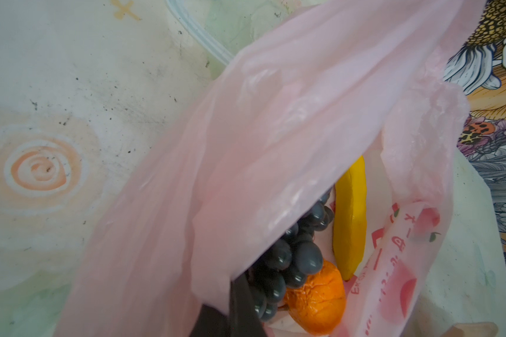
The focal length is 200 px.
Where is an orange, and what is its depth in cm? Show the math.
Location: (317, 303)
Edge pixels: (295, 321), (343, 284)
Apparent size = sqrt((343 - 295)**2 + (321 - 284)**2) = 61 px
Physical size ~ 4.3 cm
Distance = focal length * physical size / apparent size = 200 * 4.3 / 61 = 14.1 cm
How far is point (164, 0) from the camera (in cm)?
19.1
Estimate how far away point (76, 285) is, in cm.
11.7
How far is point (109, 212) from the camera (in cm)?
13.2
